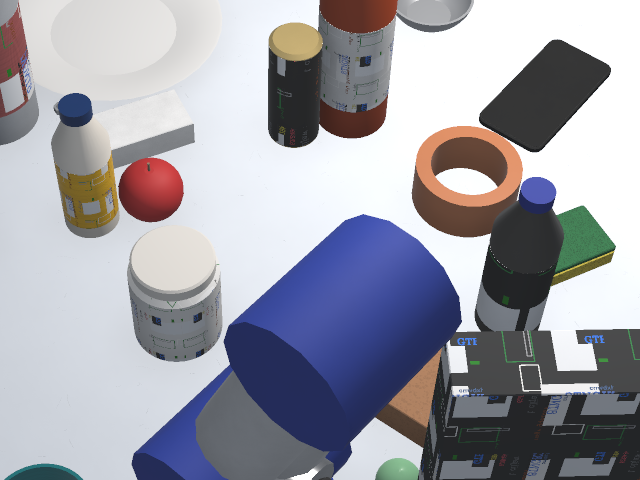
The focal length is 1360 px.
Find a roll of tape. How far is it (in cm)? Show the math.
Pixel: (467, 155)
Edges: (455, 235), (477, 127)
Span in pixels = √((477 − 455)² + (235 − 127)²) = 110 px
Real span ≈ 11.6 cm
Distance = focal length × real span ÷ span in pixels = 1360 × 11.6 ÷ 110 = 143.4 cm
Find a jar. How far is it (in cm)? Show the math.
Pixel: (175, 293)
Edges: (169, 225), (181, 361)
Span in pixels = √((181 − 169)² + (361 − 225)²) = 137 px
Real span ≈ 12.8 cm
Distance = focal length × real span ÷ span in pixels = 1360 × 12.8 ÷ 137 = 127.1 cm
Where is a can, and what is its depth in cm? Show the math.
Pixel: (294, 84)
Edges: (268, 85), (320, 85)
Span in pixels = 320 − 268 = 52 px
Real span ≈ 5.2 cm
Distance = focal length × real span ÷ span in pixels = 1360 × 5.2 ÷ 52 = 136.0 cm
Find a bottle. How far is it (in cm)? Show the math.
Pixel: (520, 261)
Edges: (488, 249), (556, 264)
Span in pixels = √((556 − 488)² + (264 − 249)²) = 70 px
Real span ≈ 6.1 cm
Distance = focal length × real span ÷ span in pixels = 1360 × 6.1 ÷ 70 = 118.5 cm
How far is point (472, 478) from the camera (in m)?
1.013
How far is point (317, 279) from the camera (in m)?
0.812
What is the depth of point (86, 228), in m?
1.321
